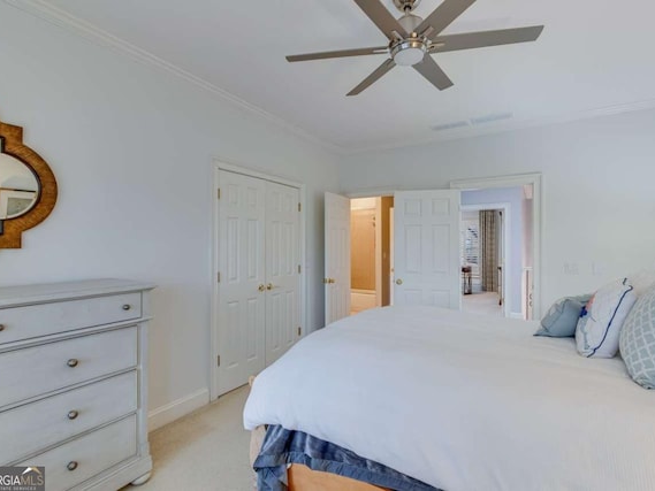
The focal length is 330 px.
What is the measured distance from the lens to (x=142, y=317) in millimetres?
1844

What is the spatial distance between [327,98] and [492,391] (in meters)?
2.69

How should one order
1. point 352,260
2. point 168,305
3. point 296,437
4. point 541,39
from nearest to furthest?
point 296,437
point 541,39
point 168,305
point 352,260

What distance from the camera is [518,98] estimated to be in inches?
114

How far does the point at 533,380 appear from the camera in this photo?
1.22 metres

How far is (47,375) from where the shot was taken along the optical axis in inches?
58.9

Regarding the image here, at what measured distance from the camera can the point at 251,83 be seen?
9.01 feet

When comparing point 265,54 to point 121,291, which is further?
point 265,54

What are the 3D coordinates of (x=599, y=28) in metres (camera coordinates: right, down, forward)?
(1.66, -1.33, 1.93)

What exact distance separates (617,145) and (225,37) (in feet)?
11.9

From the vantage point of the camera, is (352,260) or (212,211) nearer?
(212,211)

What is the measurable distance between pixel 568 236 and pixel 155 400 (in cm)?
403

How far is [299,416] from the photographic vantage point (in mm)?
1417

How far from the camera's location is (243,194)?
10.3ft

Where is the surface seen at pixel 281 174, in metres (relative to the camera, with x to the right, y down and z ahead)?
(-0.51, -0.79, 3.62)

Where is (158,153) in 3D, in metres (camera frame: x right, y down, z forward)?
(-1.25, -0.68, 2.46)

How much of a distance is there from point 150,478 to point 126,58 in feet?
8.72

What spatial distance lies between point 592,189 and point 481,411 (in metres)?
3.16

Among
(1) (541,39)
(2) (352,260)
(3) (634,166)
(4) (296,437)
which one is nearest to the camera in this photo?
(4) (296,437)

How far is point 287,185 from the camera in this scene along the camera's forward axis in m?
3.70

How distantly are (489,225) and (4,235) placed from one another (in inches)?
385

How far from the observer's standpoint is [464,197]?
20.4 feet

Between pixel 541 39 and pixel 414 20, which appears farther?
pixel 541 39
